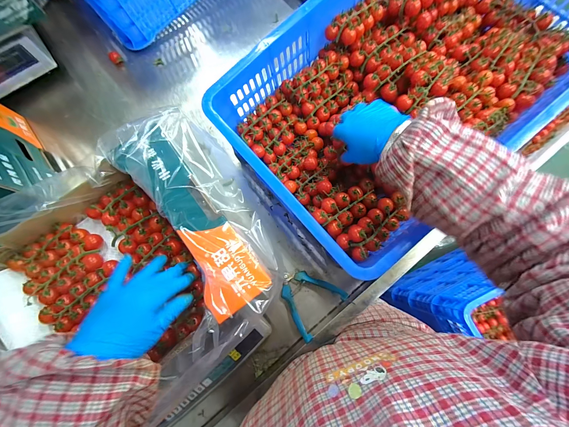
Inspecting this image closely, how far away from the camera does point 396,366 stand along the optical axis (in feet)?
0.606

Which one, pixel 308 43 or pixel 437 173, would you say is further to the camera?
pixel 308 43

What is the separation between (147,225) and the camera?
0.388 metres

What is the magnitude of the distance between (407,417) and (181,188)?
31.2 centimetres

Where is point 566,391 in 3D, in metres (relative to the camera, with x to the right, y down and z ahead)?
(0.161, 0.102, 0.140)

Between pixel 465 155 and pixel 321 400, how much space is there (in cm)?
25.9

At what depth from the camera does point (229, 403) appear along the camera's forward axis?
467 millimetres

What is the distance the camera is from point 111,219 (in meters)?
0.386

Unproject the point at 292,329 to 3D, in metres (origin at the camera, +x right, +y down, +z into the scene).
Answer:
(0.016, 0.228, 0.480)

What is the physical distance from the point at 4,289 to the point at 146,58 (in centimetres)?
57.3

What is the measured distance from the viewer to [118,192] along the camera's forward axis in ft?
1.297

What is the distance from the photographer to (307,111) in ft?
1.628

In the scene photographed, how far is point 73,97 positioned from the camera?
0.618 meters

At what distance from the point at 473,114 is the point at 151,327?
556 mm

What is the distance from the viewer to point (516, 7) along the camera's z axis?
0.439 meters

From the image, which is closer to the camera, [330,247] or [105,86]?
[330,247]

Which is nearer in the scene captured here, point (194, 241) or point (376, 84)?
point (194, 241)

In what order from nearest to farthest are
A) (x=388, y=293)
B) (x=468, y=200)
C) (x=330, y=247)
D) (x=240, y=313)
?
1. (x=468, y=200)
2. (x=240, y=313)
3. (x=330, y=247)
4. (x=388, y=293)

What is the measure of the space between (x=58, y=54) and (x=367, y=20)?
2.480 ft

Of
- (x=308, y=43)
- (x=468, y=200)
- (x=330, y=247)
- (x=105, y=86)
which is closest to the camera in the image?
(x=468, y=200)

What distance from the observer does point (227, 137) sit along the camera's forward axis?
1.315 ft

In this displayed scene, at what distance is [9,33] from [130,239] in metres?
0.550

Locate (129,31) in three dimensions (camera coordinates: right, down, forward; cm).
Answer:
(-36.8, -43.2, 58.3)
